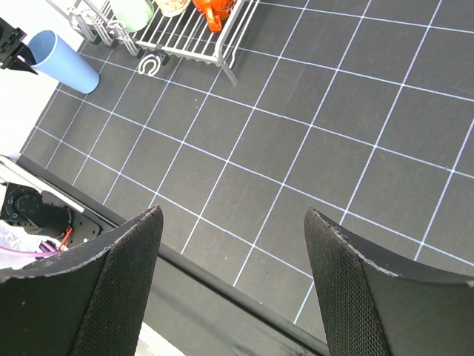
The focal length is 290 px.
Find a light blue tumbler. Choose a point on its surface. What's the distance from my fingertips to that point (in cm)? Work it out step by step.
Where the fingertips would meet: at (232, 212), depth ≈ 14.9 cm
Light blue tumbler: at (58, 61), depth ≈ 58.1 cm
Forward = object depth − fingertip depth = 58.1 − 14.9 = 43.2 cm
Right of the fingertips ≈ -36.2 cm
Down from the fingertips ≈ -25.4 cm
Total distance = √(forward² + right² + down²) = √(43.2² + (-36.2)² + (-25.4)²) = 61.8 cm
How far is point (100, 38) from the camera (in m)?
0.631
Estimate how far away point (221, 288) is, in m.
0.462
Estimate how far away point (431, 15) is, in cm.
45.9
